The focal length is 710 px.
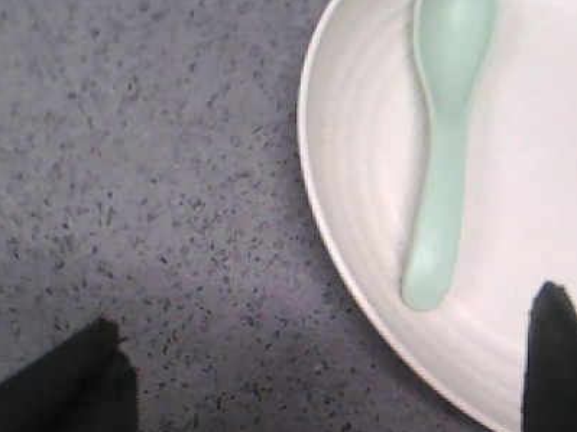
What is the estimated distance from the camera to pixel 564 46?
308mm

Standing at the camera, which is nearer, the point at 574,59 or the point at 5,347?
the point at 5,347

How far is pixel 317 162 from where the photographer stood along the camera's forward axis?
0.805 ft

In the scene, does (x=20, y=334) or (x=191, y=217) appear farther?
(x=191, y=217)

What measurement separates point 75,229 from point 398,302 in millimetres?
112

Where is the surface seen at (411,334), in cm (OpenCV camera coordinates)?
(4.2, 4.0, 23.7)

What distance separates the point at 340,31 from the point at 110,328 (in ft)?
0.628

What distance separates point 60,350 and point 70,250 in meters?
0.149

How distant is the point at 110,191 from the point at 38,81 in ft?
0.164

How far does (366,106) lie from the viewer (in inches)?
10.92

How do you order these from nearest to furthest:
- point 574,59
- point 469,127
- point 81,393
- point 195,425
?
point 81,393
point 195,425
point 469,127
point 574,59

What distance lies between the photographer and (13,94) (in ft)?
0.854

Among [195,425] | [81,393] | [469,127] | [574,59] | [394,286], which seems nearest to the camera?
[81,393]

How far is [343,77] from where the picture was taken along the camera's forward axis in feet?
0.890

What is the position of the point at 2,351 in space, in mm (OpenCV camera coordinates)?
(-87, 42, 226)

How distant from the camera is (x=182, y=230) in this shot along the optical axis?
251 millimetres

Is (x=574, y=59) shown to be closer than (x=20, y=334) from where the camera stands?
No

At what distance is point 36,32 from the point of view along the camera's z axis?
0.272 metres

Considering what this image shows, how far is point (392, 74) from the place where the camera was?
287 millimetres

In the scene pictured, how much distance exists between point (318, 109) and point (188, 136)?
49mm

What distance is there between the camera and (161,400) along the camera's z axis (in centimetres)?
22.7

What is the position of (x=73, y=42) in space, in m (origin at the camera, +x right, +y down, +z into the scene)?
(-0.080, -0.064, 0.273)

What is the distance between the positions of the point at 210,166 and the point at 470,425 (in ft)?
0.427
